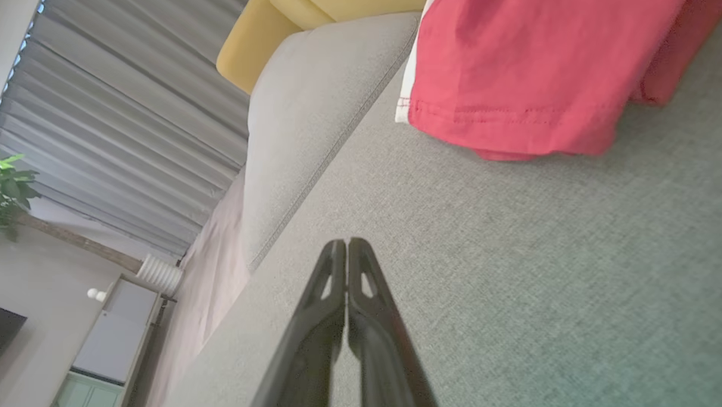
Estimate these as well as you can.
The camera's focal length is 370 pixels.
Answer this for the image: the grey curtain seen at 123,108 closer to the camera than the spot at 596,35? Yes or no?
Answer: no
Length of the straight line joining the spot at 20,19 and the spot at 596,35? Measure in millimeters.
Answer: 4209 millimeters
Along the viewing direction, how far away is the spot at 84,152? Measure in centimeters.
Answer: 341.8 centimeters
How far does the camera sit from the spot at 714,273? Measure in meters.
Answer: 0.116 meters
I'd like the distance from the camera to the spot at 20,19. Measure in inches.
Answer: 112.9 inches
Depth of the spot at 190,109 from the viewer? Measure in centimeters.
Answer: 349.0 centimeters
